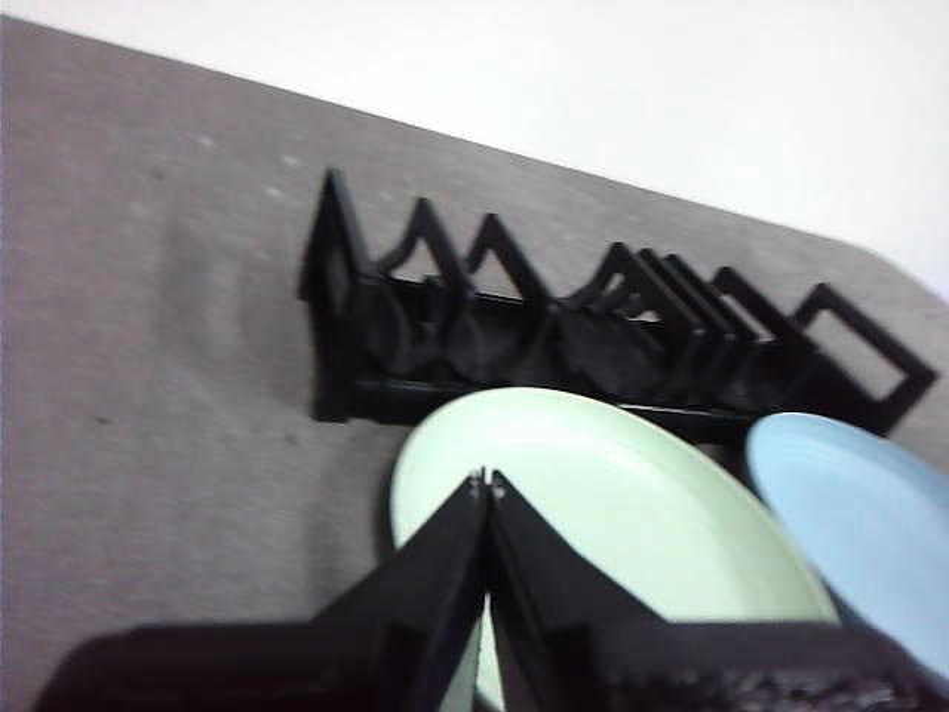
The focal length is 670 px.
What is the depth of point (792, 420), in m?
0.439
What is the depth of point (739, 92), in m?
0.879
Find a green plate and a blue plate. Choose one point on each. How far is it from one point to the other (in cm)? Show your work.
Green plate: pixel (638, 500), depth: about 34.7 cm
Blue plate: pixel (865, 508), depth: about 43.0 cm
Difference in the image plane: about 16.4 cm
Depth difference = 43.0 - 34.7 = 8.3 cm
Distance = sqrt(difference in the image plane^2 + depth difference^2) = sqrt(16.4^2 + 8.3^2) = 18.4 cm
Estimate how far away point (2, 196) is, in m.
0.368
